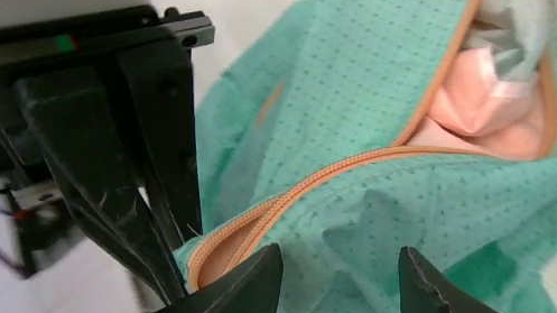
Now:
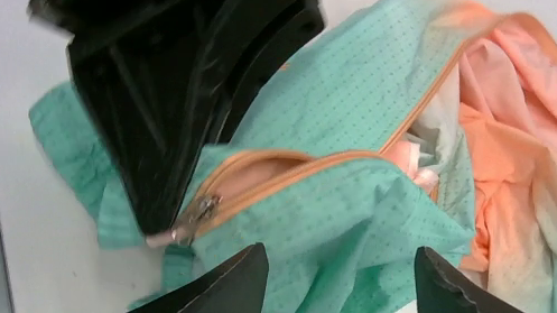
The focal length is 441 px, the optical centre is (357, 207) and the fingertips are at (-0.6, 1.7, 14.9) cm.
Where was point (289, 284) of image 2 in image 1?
[347, 312]
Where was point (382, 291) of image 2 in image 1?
[506, 256]
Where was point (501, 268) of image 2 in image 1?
out of view
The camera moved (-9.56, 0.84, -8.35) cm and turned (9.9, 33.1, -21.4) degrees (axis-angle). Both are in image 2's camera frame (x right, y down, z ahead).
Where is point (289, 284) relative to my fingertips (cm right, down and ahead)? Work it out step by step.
Same point in image 1: (347, 312)
Lens distortion: small
Corrected for the turn = (347, 312) rotated by (-9.9, -33.1, 21.4) degrees = (-24, 362)
Shift in x = -24 - 289 = -313 px
Pixels from centre = -24 - 357 = -381 px
Depth = (focal length · move right - pixels from centre · move ahead) / shift = (441 · (-9.56) - (-381) · (-8.35)) / (-313) = (-4215.96 - 3181.35) / (-313) = -7397.31 / (-313) = 23.6 cm
Right of the camera = (x - centre x) · depth / focal length = (289 - 357) · 23.6 / 441 = -3.6 cm
Down from the camera = (y - centre y) · depth / focal length = (284 - 207) · 23.6 / 441 = 4.1 cm
From the fingertips = (right, down, depth) - fingertips = (-3.6, 4.1, 23.6) - (-0.6, 1.7, 14.9) = (-3.0, 2.4, 8.7) cm
If I closed now, would that point be between the fingertips? no
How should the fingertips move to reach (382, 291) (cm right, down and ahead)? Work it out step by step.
Same point in image 1: (506, 256)
Lens distortion: small
Corrected for the turn = (506, 256) rotated by (-9.9, -33.1, 21.4) degrees = (205, 339)
Shift in x = 205 - 382 = -177 px
Pixels from centre = 205 - 357 = -152 px
Depth = (focal length · move right - pixels from centre · move ahead) / shift = (441 · (-9.56) - (-152) · (-8.35)) / (-177) = (-4215.96 - 1269.2) / (-177) = -5485.16 / (-177) = 31.0 cm
Right of the camera = (x - centre x) · depth / focal length = (382 - 357) · 31.0 / 441 = 1.8 cm
Down from the camera = (y - centre y) · depth / focal length = (291 - 207) · 31.0 / 441 = 5.9 cm
From the fingertips = (right, down, depth) - fingertips = (1.8, 5.9, 31.0) - (-0.6, 1.7, 14.9) = (2.4, 4.2, 16.1) cm
If I closed now, would that point be between the fingertips? no
